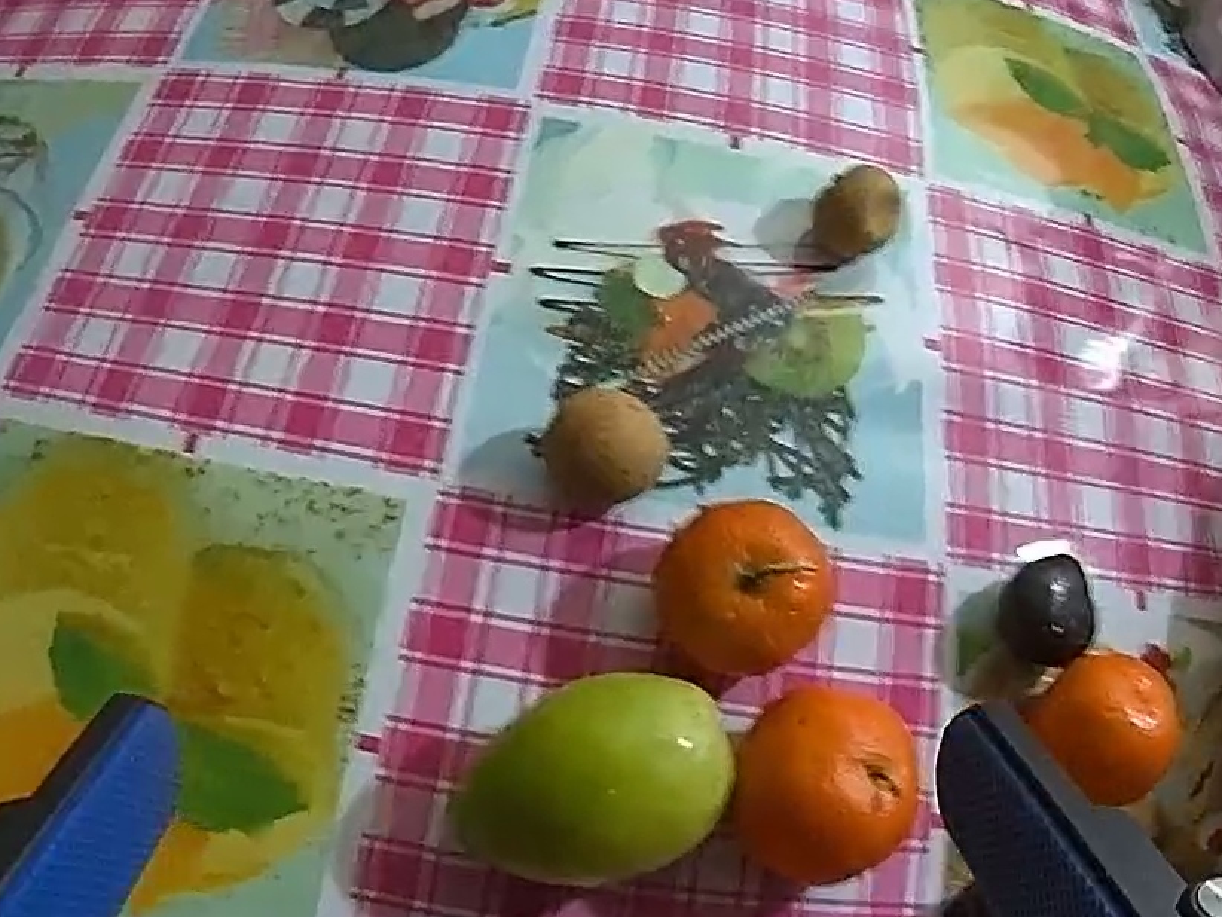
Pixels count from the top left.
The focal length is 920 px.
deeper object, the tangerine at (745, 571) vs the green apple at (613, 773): the tangerine
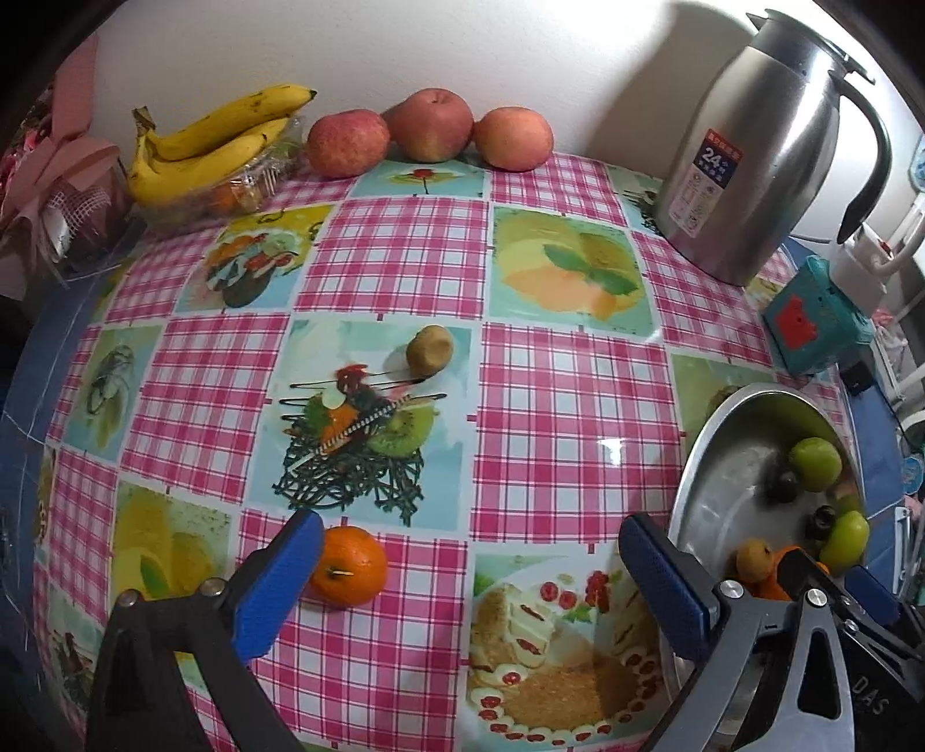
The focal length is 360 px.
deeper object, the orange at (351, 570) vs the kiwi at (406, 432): the kiwi
